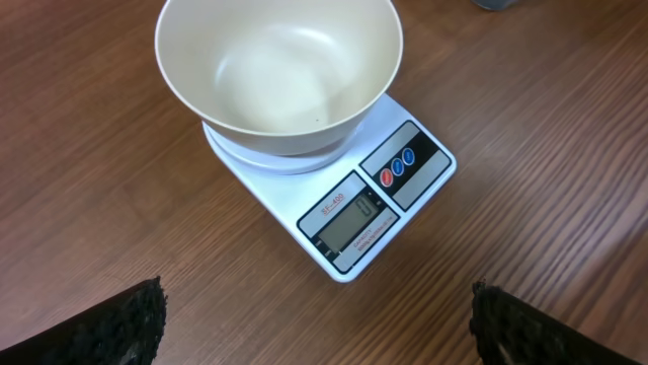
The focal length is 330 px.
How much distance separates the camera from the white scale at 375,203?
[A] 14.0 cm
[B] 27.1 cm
B
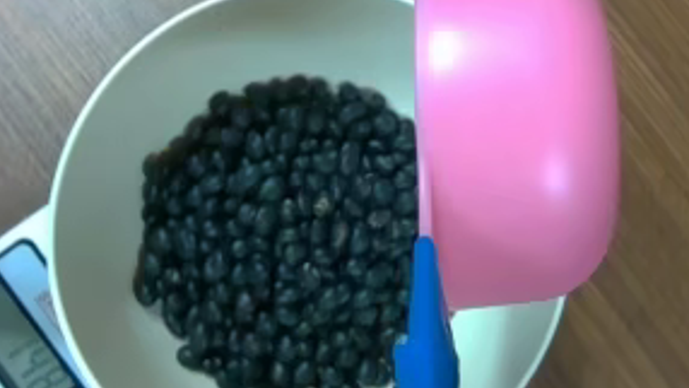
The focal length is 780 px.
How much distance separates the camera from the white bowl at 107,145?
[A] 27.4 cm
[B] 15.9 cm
A
